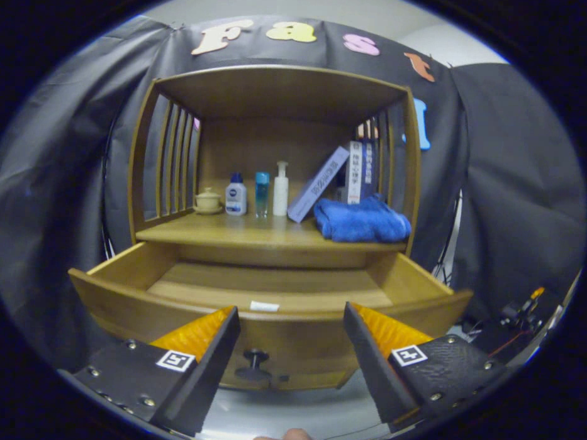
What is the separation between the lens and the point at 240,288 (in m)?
0.381

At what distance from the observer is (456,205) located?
0.823 m

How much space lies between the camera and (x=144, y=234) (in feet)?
1.068

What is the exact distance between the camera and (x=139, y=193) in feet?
1.064

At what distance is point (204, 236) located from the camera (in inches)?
14.08

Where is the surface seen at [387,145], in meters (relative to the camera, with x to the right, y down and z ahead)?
(0.229, -0.211, 0.435)

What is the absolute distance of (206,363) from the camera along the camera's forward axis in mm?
63

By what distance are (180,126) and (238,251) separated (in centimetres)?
44.1

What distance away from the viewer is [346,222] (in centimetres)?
35.1

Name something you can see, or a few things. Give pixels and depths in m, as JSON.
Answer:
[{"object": "lone wood cabinet", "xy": [275, 97], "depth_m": 0.439}]

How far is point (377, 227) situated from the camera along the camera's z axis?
0.344m

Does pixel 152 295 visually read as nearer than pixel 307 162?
Yes

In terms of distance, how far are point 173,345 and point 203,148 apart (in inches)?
27.84

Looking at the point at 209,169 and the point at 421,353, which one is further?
the point at 209,169

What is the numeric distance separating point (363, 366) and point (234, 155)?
0.698 m

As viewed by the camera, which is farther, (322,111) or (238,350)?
(322,111)

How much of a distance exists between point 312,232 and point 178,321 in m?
0.319

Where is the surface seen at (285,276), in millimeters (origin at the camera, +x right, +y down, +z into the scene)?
(-17, 146, 446)
